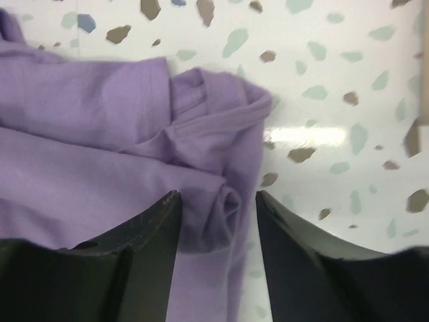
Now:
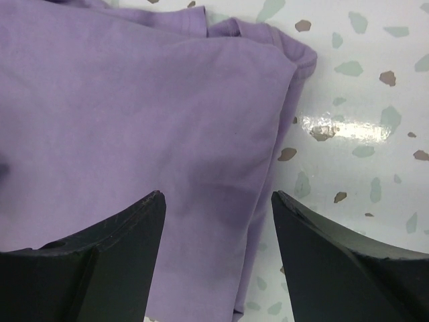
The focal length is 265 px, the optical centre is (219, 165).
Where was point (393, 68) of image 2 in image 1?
[354, 89]
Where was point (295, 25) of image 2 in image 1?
[261, 56]
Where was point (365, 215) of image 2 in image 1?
[349, 227]
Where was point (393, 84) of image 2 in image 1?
[356, 103]
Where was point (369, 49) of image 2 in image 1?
[331, 74]
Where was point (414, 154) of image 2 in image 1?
[384, 165]
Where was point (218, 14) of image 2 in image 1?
[182, 51]
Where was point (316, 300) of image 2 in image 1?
on the gripper
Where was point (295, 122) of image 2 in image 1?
[272, 148]
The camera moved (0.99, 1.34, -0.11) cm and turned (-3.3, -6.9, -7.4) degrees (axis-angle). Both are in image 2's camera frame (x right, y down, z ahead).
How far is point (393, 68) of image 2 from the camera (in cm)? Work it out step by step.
In image 1: (354, 89)
Lens distortion: small
Without the rotation = (354, 89) rotated by (3.3, 6.9, 7.4) degrees = (411, 88)
Parallax in y = 88 - 68 = 20 px
Pixels from centre = 88 - 165 = -77 px
Depth = (focal length * move down - pixels from centre * move ahead) / parallax = (265 * 1.34 - (-77) * (-0.11)) / 20 = (355.1 - 8.47) / 20 = 346.63 / 20 = 17.3 cm
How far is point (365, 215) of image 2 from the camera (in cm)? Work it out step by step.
In image 1: (349, 227)
Lens distortion: small
Without the rotation = (349, 227) rotated by (3.3, 6.9, 7.4) degrees = (380, 234)
Parallax in y = 234 - 215 = 19 px
Pixels from centre = 234 - 165 = 69 px
Depth = (focal length * move down - pixels from centre * move ahead) / parallax = (265 * 1.34 - 69 * (-0.11)) / 19 = (355.1 - (-7.59)) / 19 = 362.69 / 19 = 19.1 cm
